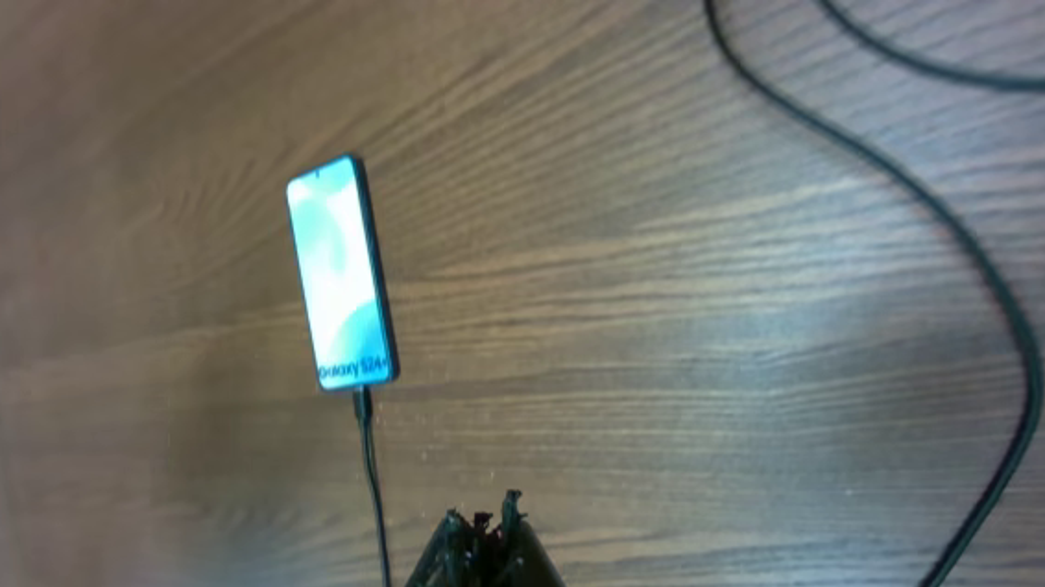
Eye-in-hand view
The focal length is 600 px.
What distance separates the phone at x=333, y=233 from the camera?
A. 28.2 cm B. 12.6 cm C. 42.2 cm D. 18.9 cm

C. 42.2 cm

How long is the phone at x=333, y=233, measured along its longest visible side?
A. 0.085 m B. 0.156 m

B. 0.156 m

